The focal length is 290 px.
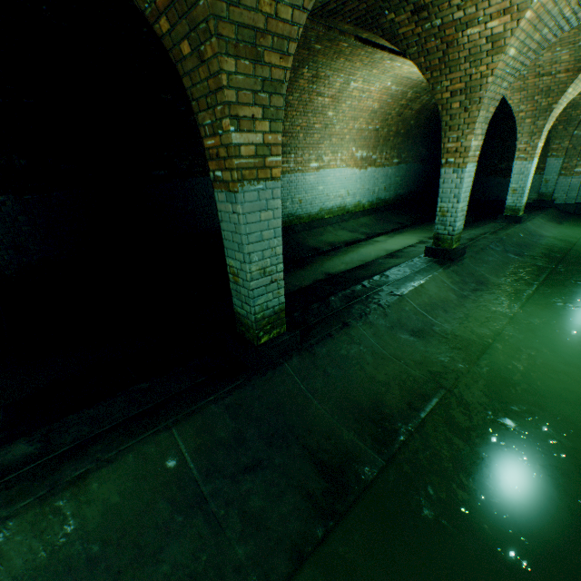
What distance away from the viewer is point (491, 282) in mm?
5680

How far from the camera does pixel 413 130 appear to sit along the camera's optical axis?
12328 millimetres

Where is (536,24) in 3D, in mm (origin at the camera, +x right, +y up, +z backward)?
(3589, 3880, -4230)

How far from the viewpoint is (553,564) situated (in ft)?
6.18

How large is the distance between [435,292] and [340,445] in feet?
11.2

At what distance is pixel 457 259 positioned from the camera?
620 centimetres

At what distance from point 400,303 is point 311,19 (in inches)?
204

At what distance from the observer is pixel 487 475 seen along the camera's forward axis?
243 centimetres

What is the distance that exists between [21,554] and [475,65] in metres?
7.53

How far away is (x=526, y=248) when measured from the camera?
757cm

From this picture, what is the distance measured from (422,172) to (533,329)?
12074mm

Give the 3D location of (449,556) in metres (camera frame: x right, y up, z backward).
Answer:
(1.07, -1.78, -1.95)

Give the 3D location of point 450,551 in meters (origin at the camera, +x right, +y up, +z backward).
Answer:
(1.09, -1.77, -1.97)

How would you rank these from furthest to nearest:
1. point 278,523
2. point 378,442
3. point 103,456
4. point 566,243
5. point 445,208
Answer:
point 566,243, point 445,208, point 378,442, point 103,456, point 278,523

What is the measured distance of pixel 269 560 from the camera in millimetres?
1872

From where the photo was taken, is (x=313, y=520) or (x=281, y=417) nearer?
(x=313, y=520)

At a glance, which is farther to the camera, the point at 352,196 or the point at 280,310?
the point at 352,196

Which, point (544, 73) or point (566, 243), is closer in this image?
point (544, 73)

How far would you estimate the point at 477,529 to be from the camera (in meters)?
2.08

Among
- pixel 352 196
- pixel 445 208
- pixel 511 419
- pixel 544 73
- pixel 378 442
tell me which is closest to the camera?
pixel 378 442

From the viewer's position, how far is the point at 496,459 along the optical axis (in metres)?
2.55

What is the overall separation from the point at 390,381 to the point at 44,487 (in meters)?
3.14

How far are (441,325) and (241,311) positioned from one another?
9.93 ft
